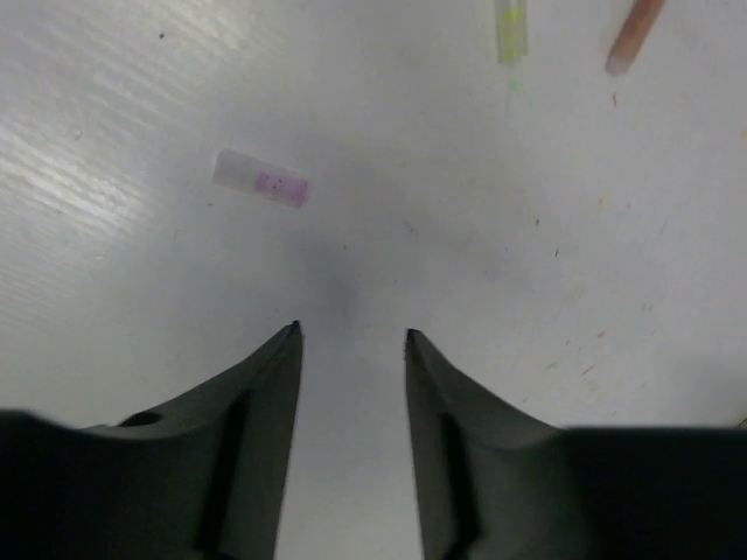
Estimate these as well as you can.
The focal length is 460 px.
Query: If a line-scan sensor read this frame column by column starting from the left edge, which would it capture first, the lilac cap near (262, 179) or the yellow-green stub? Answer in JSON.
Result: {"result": "the lilac cap"}
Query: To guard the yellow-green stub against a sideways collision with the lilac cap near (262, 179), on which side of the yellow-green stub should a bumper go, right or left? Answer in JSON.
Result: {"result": "left"}
